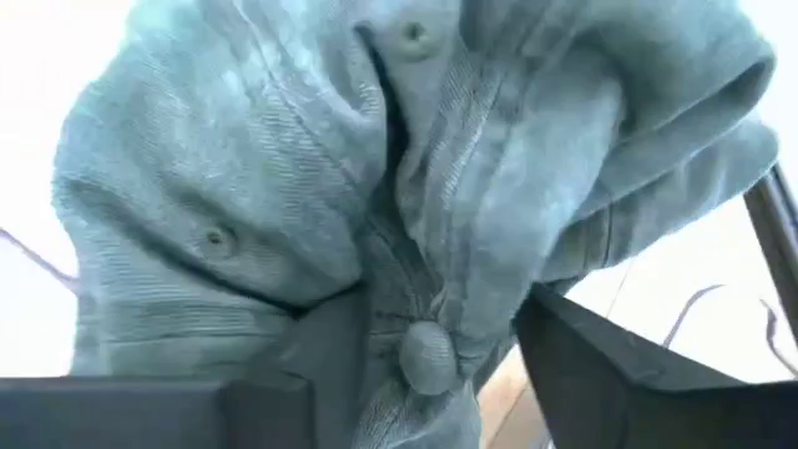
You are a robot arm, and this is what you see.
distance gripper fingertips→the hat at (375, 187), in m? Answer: 0.039 metres.
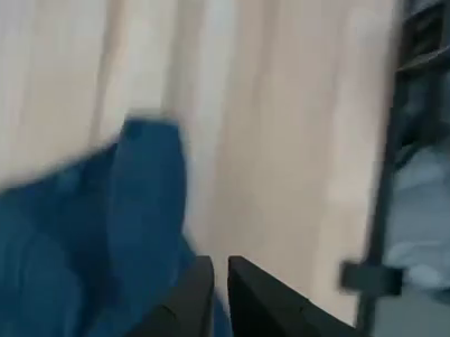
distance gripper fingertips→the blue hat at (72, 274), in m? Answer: 0.157 metres.
